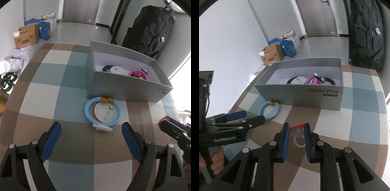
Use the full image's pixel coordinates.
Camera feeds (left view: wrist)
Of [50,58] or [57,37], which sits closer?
[50,58]

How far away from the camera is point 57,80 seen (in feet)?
0.521

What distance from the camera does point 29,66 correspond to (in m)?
0.161

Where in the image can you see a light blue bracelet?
(87, 111)

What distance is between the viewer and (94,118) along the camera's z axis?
0.138m

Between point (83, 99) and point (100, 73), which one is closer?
point (100, 73)

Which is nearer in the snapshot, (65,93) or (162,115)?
(65,93)

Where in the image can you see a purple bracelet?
(131, 72)

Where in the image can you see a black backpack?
[150, 29]

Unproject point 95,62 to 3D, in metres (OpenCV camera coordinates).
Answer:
(0.002, -0.075, 0.197)

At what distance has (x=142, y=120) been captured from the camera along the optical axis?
0.156 m

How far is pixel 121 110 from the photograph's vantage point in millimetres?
144

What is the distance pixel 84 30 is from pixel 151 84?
1.781 meters

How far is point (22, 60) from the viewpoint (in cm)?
64.2

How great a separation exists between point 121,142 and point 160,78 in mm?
179

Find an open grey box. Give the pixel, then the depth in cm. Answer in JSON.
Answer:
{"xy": [120, 91], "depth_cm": 14.0}

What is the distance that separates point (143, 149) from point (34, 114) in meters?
0.147

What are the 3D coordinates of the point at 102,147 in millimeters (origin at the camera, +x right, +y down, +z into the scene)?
(11, 74, 115)

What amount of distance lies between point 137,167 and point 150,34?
0.502 m

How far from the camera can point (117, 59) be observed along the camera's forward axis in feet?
0.640

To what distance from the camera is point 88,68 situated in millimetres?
151
